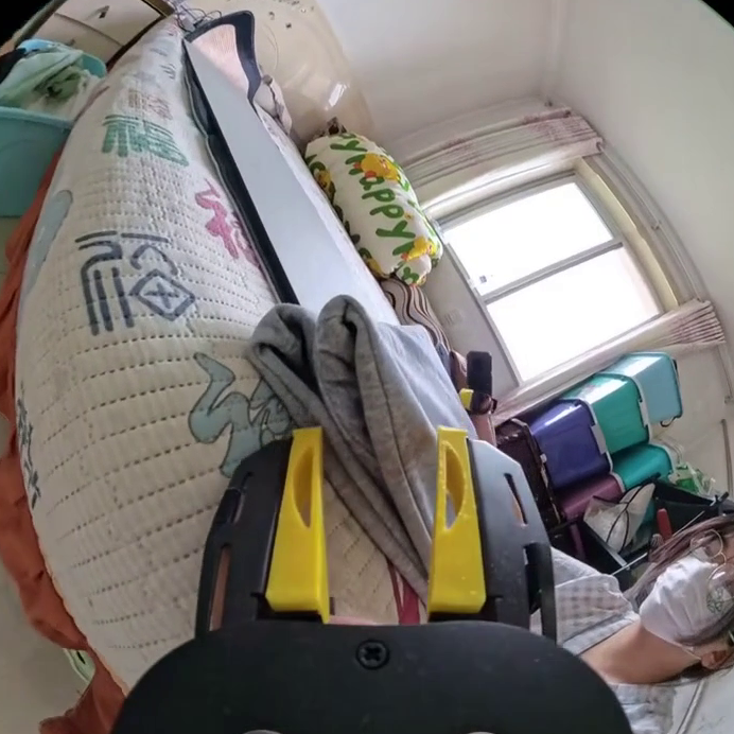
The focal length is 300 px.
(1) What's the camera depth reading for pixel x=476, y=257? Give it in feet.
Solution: 7.1 feet
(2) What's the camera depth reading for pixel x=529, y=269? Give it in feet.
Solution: 6.8 feet
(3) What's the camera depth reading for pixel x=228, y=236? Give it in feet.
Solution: 0.7 feet
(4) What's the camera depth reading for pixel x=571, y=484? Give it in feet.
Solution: 4.0 feet
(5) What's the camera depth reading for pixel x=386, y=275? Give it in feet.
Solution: 5.6 feet
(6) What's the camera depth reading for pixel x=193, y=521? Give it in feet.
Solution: 0.3 feet
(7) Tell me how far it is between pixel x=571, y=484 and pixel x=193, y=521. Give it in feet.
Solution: 5.5 feet
